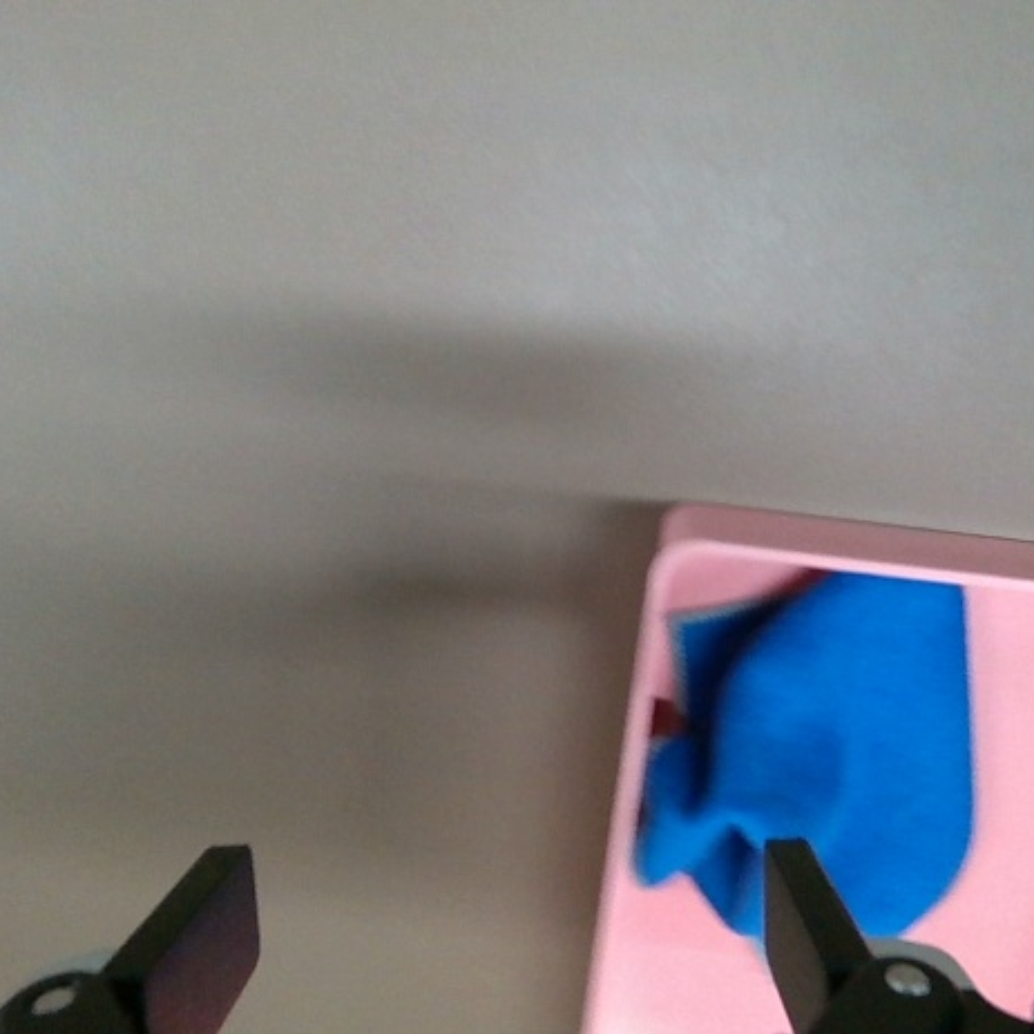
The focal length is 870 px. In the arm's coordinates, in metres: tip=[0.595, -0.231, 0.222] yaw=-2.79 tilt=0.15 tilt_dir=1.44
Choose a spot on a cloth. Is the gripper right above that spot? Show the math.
Cloth: pixel (834, 738)
Going straight down, the gripper lands at: (577, 546)
Gap right in the picture ~ 0.109 m
Gap up in the picture ~ -0.074 m
Picture right, in the arm's axes = (cos(yaw), sin(yaw)) = (cos(-2.79), sin(-2.79)) = (-0.939, -0.344)
Picture up, in the arm's axes = (-sin(yaw), cos(yaw)) = (0.344, -0.939)
Move = gap right * picture right + gap up * picture up = 0.109 * (-0.939, -0.344) + (-0.074) * (0.344, -0.939) = (-0.128, 0.032) m
Goal = tip + move = (0.595, -0.231) + (-0.128, 0.032) = (0.467, -0.199) m
Length of the move = sqrt((-0.128)**2 + 0.032**2) = 0.132 m
Lined up (within 0.02 m)? 0.132 >= 0.02, so no
